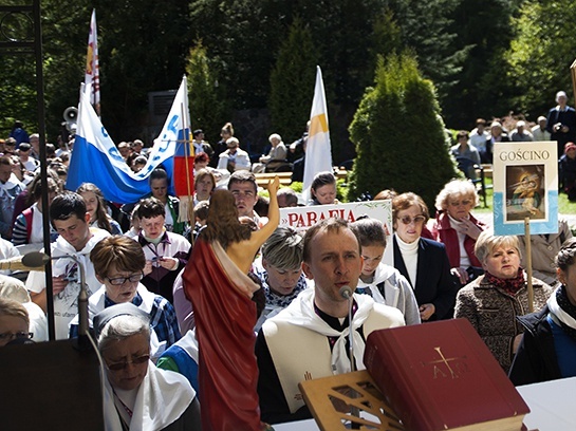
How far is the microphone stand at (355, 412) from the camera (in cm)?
233.0
